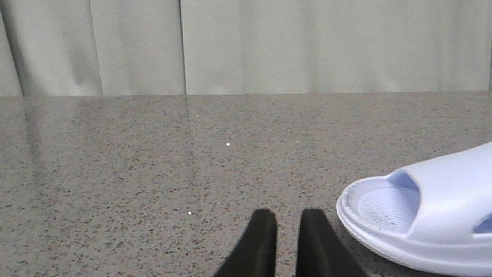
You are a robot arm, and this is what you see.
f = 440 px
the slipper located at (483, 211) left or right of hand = right
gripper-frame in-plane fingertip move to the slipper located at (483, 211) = 112 mm right, 68 mm down
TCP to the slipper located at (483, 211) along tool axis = 119 mm
